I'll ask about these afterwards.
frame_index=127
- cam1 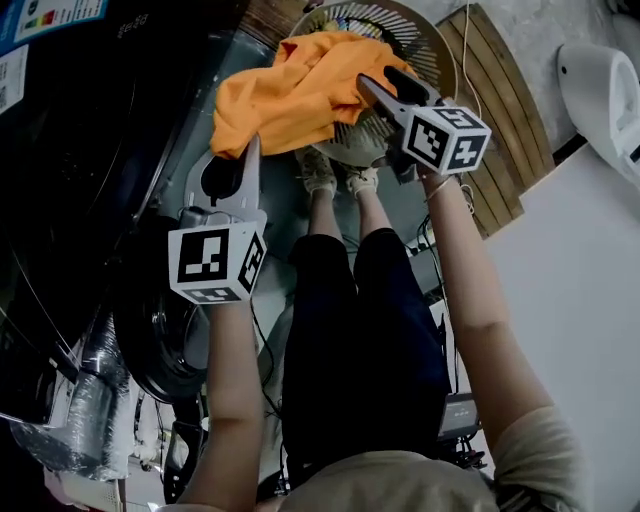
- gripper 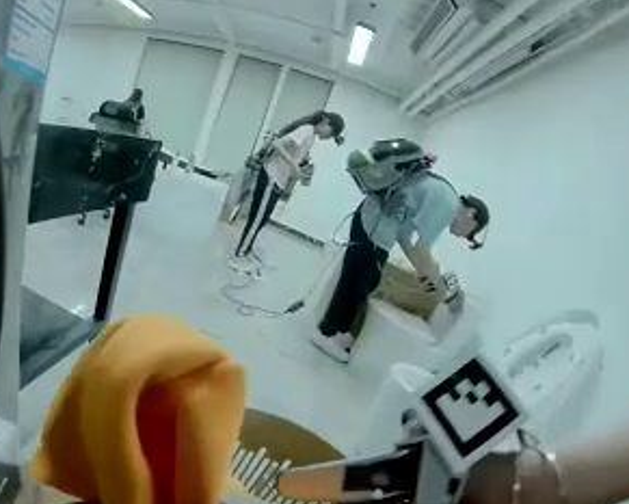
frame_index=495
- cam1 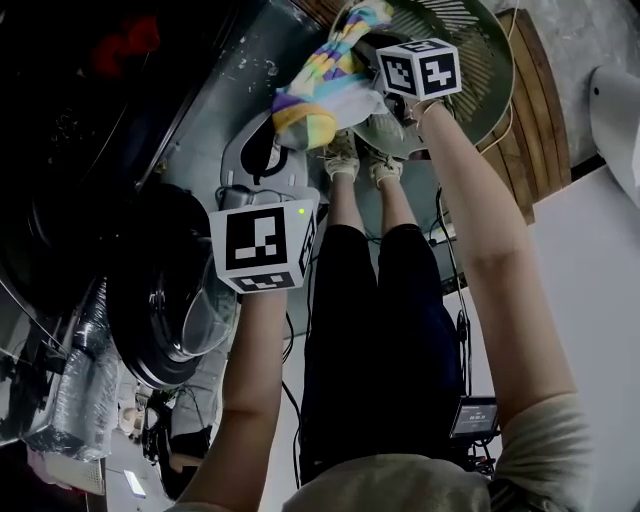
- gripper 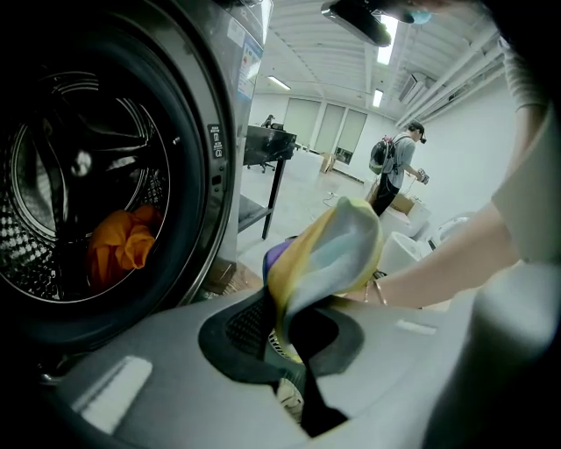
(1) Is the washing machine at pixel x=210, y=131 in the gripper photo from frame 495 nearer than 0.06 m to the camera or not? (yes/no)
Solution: no
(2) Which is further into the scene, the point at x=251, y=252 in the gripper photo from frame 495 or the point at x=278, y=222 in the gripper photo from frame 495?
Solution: the point at x=278, y=222 in the gripper photo from frame 495
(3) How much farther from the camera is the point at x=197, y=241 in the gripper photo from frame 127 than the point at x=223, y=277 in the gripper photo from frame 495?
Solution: 2.49 m
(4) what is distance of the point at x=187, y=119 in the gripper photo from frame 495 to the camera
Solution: around 0.12 m
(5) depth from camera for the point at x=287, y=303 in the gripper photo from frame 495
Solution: around 0.09 m
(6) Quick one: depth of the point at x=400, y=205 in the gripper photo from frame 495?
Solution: around 1.52 m
